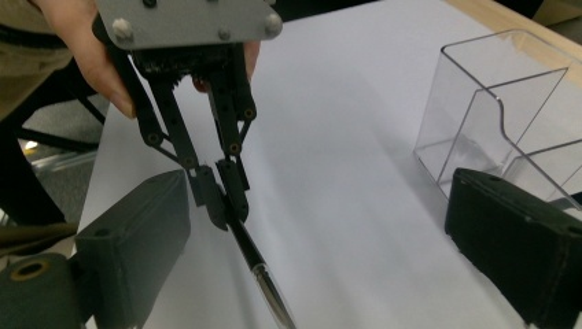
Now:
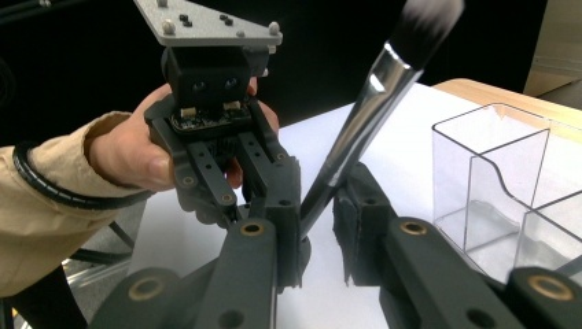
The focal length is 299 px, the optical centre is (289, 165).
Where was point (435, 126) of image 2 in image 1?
[445, 49]
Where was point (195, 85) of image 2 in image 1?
moved
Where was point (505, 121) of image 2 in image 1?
[522, 52]
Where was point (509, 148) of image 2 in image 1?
[519, 85]
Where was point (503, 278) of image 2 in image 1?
hidden
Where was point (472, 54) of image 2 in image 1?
out of view
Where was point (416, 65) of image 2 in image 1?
moved
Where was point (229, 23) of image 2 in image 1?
moved
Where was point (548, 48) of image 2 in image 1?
out of view
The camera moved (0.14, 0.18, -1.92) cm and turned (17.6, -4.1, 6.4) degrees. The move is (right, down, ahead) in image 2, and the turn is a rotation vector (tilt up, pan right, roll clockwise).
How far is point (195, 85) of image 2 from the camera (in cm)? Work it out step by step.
Match in image 1: it moved, so can't triangulate
Depth by eye: about 15.8 cm
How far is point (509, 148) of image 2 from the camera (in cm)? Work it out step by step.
Match in image 1: (519, 85)
Lens distortion: small
Without the rotation = (519, 85) rotated by (-17.6, 4.1, -6.4) degrees = (537, 150)
Shift in x = 537 - 509 = 28 px
Pixels from centre = 537 - 289 = 248 px
Depth = (focal length * move right - pixels from centre * move ahead) / shift = (299 * 0.14 - 248 * (-1.92)) / 28 = (41.86 - (-476.16)) / 28 = 518.02 / 28 = 18.5 cm
